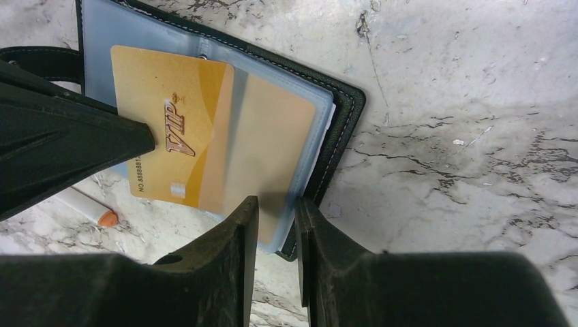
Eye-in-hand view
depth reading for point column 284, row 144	13.6 cm
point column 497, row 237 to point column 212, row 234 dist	11.5 cm
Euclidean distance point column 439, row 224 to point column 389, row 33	8.4 cm
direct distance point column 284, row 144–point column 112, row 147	8.3 cm
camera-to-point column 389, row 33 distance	11.1 cm
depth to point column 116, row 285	3.2 cm
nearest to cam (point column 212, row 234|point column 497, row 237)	point column 212, row 234
